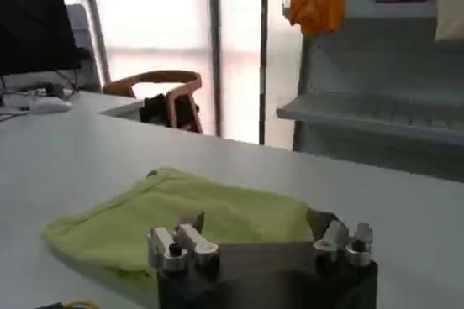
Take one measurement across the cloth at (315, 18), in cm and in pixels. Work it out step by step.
Actual size ≈ 18.6 cm
Endpoints: (289, 18), (344, 18)
Size in pixels = 344 - 289 = 55 px
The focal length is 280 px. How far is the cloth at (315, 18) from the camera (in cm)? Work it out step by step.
Distance from the camera = focal length · actual size / size in pixels = 280 · 18.6 / 55 = 94.7 cm
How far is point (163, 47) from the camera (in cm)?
208.9
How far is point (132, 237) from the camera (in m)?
0.315
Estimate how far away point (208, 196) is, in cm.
34.7
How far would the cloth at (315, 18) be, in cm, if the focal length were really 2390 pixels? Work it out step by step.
Distance from the camera = focal length · actual size / size in pixels = 2390 · 18.6 / 55 = 808.3 cm
